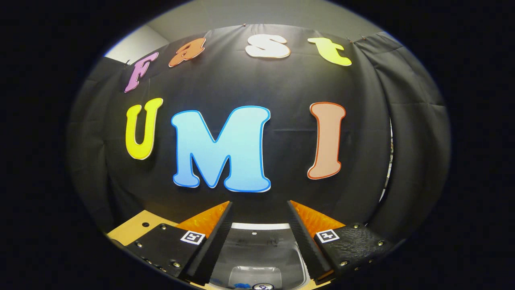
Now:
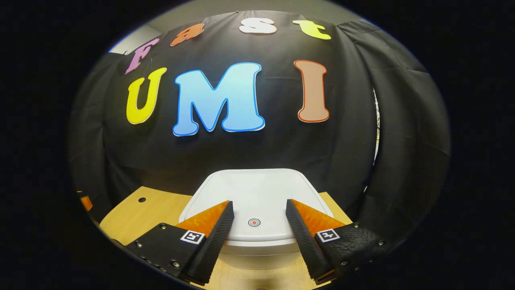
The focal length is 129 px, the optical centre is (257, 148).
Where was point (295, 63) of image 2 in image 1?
[311, 108]
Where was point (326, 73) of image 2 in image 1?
[345, 117]
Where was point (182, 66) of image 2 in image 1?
[179, 99]
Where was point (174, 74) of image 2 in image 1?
[170, 110]
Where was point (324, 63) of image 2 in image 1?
[344, 101]
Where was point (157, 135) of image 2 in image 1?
[158, 176]
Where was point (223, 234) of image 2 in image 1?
on the gripper
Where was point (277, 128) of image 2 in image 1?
[284, 186]
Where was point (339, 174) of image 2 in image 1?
[342, 219]
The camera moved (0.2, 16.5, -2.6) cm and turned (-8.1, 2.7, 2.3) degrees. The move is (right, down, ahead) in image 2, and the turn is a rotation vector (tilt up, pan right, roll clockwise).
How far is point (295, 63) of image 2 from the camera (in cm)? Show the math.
Match in image 1: (311, 108)
Lens distortion: too large to triangulate
Depth ~ 38.6 cm
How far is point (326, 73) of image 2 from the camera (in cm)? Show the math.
Match in image 1: (345, 117)
Lens distortion: too large to triangulate
Depth ~ 40.2 cm
